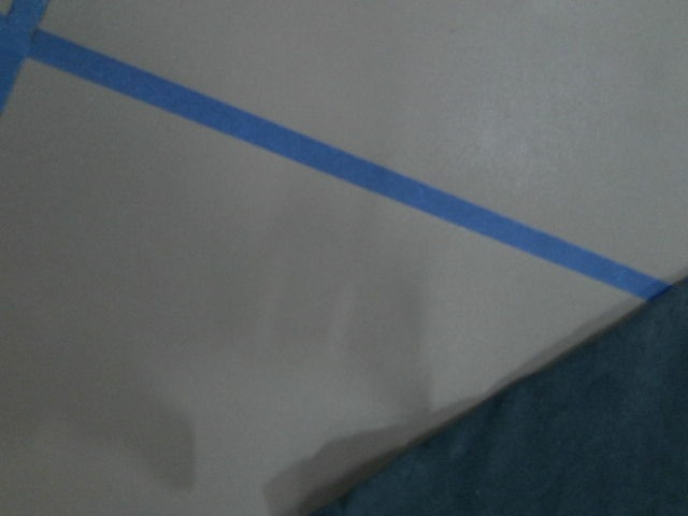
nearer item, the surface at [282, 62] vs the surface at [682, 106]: The surface at [282, 62].
